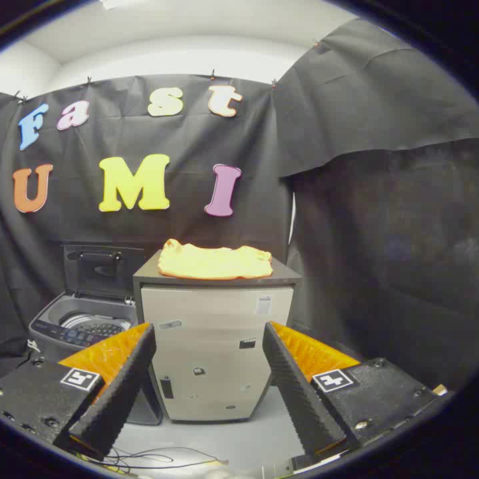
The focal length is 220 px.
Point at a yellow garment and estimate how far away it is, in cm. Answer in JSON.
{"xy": [185, 261], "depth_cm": 49.7}
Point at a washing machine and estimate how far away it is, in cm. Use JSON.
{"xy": [91, 313], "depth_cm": 69.1}
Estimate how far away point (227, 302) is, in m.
0.459
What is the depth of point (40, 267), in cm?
95.4
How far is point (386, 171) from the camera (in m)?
0.483
